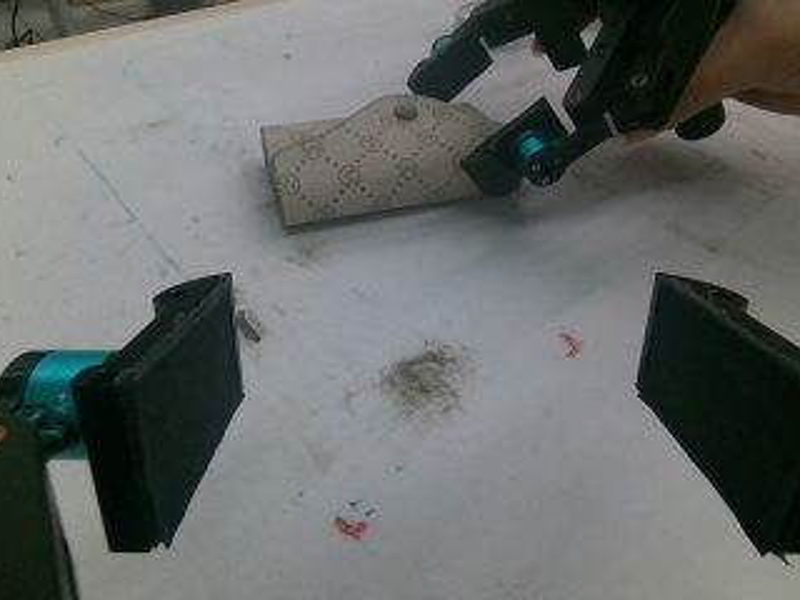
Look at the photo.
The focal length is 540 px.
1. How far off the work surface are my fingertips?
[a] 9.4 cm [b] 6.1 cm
b
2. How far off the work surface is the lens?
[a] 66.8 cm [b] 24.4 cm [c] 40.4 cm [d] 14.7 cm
d
